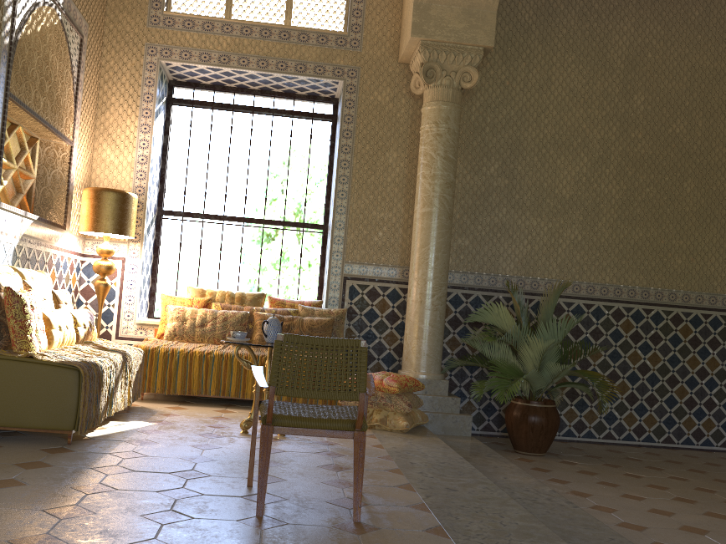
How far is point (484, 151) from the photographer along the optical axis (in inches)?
464

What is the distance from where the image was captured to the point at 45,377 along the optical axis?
21.1 feet

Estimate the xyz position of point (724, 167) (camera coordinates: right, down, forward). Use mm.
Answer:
(5883, -1696, 12198)

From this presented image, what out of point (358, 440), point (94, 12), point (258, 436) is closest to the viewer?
point (358, 440)

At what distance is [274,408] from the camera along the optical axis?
527 centimetres

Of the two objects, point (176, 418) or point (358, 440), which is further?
point (176, 418)

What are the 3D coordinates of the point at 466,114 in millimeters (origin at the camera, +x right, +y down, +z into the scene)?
(1625, -2485, 11764)

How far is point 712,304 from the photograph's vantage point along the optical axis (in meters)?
12.1

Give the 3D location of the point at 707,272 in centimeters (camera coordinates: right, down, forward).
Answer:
(556, 0, 1207)

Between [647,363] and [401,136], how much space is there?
5344 millimetres

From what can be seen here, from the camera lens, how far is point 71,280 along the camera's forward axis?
10495 millimetres

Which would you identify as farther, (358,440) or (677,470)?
(677,470)

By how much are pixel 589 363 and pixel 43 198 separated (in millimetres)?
8410

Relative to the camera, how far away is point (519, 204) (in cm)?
1179

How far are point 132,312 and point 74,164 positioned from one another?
2321mm

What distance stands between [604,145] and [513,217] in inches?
75.0

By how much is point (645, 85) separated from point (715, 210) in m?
2.33

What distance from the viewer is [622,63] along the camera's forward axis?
12091 mm

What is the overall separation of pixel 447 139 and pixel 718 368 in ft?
19.2

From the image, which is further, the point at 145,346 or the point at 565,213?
the point at 565,213

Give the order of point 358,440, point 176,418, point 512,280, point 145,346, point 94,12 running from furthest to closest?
point 512,280 > point 94,12 > point 145,346 > point 176,418 > point 358,440

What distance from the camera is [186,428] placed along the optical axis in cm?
790

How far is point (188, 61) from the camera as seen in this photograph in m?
11.3
